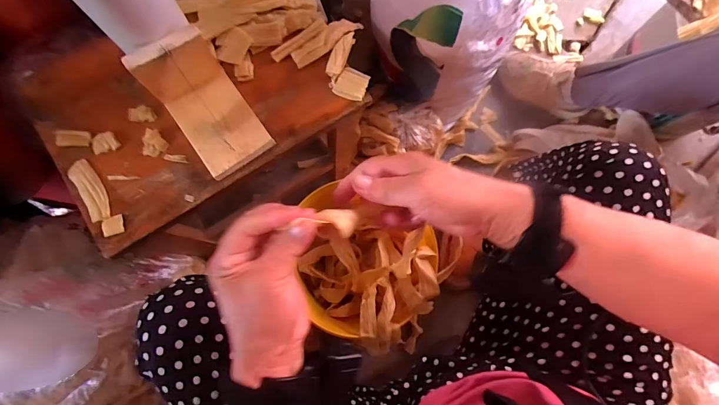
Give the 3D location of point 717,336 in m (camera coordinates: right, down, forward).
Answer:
(0.242, 0.091, 0.244)

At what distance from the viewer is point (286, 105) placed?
16.90 inches

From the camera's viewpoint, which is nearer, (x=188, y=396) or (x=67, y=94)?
(x=188, y=396)

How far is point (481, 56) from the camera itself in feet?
2.217

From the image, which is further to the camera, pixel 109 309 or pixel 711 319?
pixel 109 309

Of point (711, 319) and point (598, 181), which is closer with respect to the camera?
point (711, 319)

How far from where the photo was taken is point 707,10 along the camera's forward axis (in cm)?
59.4

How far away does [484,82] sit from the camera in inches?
32.46

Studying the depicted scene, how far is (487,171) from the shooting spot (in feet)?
2.985

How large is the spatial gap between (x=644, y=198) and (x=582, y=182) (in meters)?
0.057

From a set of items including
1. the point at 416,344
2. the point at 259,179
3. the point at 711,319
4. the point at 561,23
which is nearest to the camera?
the point at 711,319

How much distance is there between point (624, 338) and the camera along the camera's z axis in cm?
36.3

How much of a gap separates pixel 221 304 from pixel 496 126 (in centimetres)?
82.0

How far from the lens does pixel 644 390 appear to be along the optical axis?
0.359m

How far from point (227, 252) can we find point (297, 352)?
0.094 meters

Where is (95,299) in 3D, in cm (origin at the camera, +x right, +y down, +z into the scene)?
(-34.8, 12.9, 47.5)

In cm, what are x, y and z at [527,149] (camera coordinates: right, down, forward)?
(39.2, -12.3, 83.9)

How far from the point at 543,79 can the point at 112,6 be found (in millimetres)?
832

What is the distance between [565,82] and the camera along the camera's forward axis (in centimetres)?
80.3

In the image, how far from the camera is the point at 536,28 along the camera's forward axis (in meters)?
0.952

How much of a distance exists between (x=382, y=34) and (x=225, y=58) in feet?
1.132

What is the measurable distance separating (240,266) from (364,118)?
0.611 m

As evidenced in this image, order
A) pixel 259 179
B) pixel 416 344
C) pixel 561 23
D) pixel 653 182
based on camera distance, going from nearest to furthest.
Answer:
1. pixel 653 182
2. pixel 416 344
3. pixel 259 179
4. pixel 561 23
